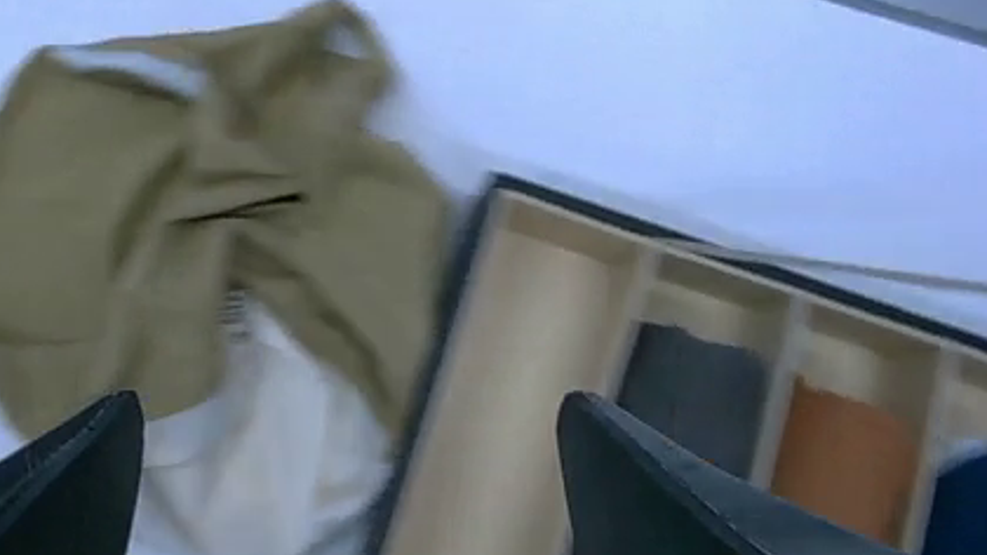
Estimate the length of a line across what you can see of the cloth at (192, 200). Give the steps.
True size ≈ 14.6 cm
Endpoints: (192, 34), (194, 406)
Size in pixels = √((194 - 192)² + (406 - 34)²) = 372 px
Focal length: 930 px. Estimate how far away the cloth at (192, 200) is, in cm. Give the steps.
Depth = focal length · true size / size in pixels = 930 · 14.6 / 372 = 36.5 cm
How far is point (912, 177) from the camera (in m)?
0.400
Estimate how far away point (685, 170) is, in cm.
39.5
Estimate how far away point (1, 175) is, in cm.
38.3
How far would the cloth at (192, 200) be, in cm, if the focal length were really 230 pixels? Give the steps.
Depth = focal length · true size / size in pixels = 230 · 14.6 / 372 = 9.0 cm
